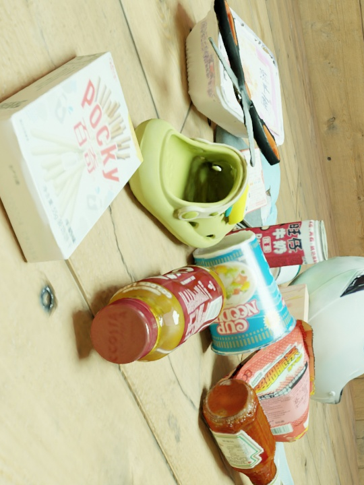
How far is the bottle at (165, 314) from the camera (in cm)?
47.1
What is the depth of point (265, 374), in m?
0.720
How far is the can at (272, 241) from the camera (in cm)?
76.0
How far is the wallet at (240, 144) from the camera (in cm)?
83.7
